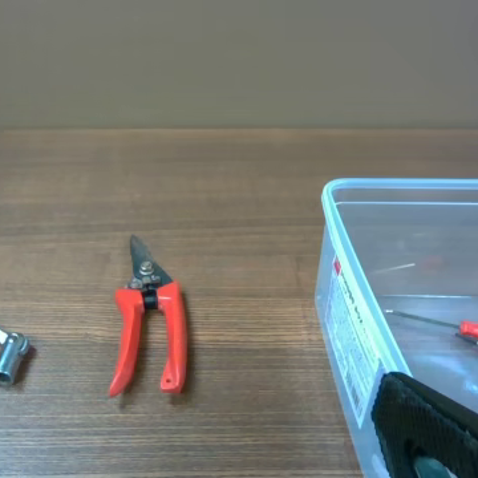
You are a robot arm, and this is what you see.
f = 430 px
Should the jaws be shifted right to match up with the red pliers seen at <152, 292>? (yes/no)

no

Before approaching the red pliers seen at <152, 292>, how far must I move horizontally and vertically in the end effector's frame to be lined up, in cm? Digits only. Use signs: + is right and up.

-1.8, -11.3

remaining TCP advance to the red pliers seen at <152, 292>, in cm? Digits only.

21.4

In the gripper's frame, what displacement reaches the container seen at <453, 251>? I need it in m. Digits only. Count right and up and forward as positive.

0.201, -0.071, 0.204

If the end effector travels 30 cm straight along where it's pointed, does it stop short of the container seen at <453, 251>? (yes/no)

no

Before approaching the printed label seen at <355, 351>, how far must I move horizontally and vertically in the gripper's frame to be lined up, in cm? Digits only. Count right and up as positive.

8.9, -7.1

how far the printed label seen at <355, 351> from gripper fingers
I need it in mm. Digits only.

149

